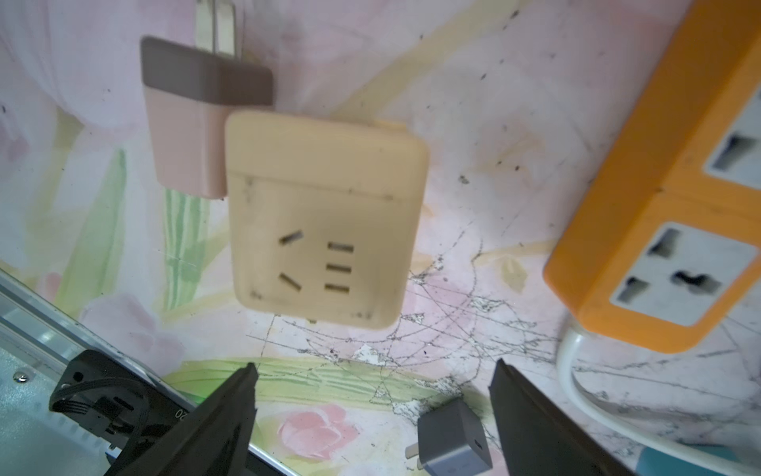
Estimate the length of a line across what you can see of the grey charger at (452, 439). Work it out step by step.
Physical span ~ 4.1 cm
Endpoints: (418, 448), (484, 432)
Span in pixels = sqrt((484 - 418)**2 + (448 - 432)**2) = 68 px
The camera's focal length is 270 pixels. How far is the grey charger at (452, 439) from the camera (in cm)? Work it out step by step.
Distance = focal length * physical span / span in pixels = 270 * 4.1 / 68 = 16.3 cm
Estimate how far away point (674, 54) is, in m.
0.093
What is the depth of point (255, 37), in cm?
10.9
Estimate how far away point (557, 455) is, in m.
0.069
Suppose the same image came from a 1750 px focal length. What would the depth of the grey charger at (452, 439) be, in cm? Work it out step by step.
Distance = focal length * physical span / span in pixels = 1750 * 4.1 / 68 = 105.5 cm
